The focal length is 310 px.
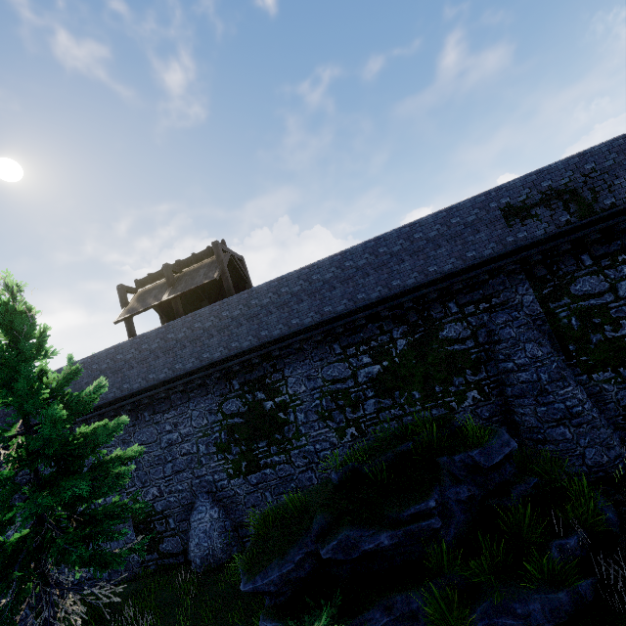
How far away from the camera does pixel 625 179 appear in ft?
36.8

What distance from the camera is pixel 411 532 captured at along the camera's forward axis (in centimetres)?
687

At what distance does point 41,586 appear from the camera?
6848 millimetres

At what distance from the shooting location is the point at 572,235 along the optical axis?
11531 millimetres

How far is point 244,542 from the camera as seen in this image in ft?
44.6

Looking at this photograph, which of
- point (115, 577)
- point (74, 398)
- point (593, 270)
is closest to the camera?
point (74, 398)

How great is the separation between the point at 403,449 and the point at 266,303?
8.06m

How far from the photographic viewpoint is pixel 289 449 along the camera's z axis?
13.6 metres

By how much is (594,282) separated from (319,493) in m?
12.3

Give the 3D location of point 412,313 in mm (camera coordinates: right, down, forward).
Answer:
(4064, 20, 12812)

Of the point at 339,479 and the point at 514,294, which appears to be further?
the point at 514,294

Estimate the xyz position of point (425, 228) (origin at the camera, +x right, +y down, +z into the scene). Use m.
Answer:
(4.57, -3.42, 12.66)

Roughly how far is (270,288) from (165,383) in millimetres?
6791

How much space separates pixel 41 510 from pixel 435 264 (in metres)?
13.2

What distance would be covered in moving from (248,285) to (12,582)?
14.1 meters

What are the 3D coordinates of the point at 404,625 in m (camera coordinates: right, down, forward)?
(1.79, 6.11, 6.12)

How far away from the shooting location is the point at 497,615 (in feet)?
19.1

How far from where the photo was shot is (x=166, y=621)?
9.90m

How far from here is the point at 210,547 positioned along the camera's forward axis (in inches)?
504

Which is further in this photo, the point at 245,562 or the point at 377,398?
the point at 377,398

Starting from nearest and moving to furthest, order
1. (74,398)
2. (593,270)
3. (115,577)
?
(74,398), (593,270), (115,577)

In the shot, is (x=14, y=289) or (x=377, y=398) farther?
(x=377, y=398)

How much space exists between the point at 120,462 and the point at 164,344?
7.98 meters
